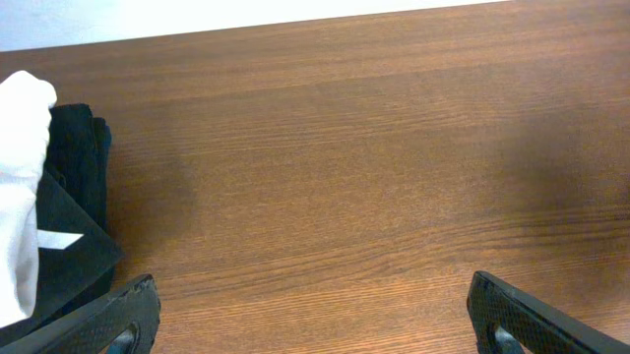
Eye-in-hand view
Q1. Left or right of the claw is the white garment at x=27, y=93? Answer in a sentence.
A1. With the gripper as reference, the white garment sits to the left.

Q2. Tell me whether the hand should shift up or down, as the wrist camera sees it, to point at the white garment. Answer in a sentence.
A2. Per the wrist feed, pointing the jaws at the white garment needs a move up.

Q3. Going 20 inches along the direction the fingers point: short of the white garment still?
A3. No.

